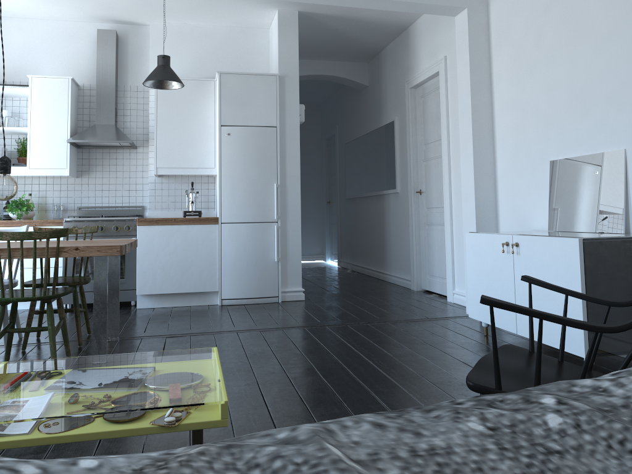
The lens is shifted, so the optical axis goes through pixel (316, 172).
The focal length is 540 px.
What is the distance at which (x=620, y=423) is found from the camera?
193mm

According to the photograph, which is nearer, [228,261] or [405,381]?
[405,381]

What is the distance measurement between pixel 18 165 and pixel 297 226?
291 cm

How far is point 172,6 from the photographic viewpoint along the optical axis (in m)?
5.74

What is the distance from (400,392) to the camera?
2662 millimetres

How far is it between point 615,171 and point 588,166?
9.4 inches

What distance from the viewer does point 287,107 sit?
228 inches

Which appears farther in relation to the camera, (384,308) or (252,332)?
(384,308)

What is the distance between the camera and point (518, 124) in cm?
431

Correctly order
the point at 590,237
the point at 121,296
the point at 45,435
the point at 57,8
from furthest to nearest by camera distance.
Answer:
1. the point at 57,8
2. the point at 121,296
3. the point at 590,237
4. the point at 45,435

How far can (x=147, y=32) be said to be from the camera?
6293mm

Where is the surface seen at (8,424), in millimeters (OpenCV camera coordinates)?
(-766, 629, 1356)

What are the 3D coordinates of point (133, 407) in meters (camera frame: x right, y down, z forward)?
(-2.38, 3.08, 7.11)

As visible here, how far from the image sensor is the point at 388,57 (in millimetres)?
7148

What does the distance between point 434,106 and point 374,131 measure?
1750 millimetres

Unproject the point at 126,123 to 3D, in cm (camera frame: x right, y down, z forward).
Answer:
(-214, -55, 615)

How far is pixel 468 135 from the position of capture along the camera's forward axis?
4.68m

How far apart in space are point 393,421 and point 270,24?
6402 millimetres

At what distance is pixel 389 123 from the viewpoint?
706 cm

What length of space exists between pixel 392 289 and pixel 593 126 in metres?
3.45

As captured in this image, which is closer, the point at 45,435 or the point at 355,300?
the point at 45,435

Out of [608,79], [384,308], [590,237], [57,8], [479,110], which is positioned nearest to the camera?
[608,79]

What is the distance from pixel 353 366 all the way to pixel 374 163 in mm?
4694
